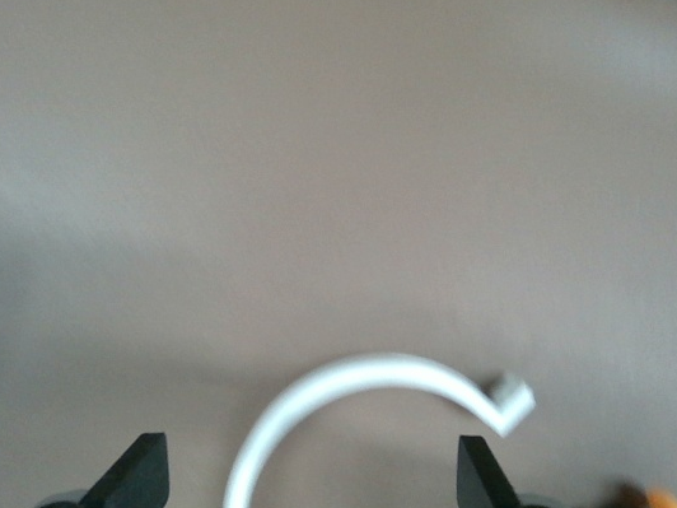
distance the spot at 285,414 and the white curved clip near 303,396
Answer in cm.
1.2 centimetres
camera to the spot at 663,271 longer than camera to the white curved clip near 303,396? Write 1 for yes and 0 for no.
1
How far away does the spot at 454,154 sit from the point where this was shot in cm?
27.5 centimetres
Identify the one closer to the camera: the spot at 285,414 or the spot at 309,26.
the spot at 285,414
Could you estimate how far the spot at 223,59 is from the camera in cm?
27.4 centimetres
